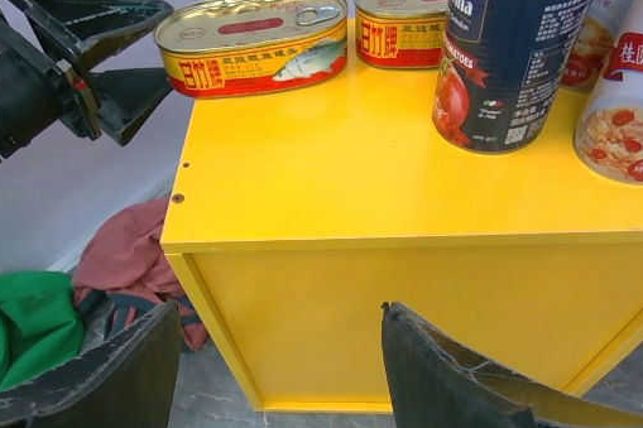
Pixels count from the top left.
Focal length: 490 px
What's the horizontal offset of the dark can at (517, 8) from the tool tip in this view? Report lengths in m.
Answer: 0.117 metres right
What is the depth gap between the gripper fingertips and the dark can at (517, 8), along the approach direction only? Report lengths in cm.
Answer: 16.7 centimetres
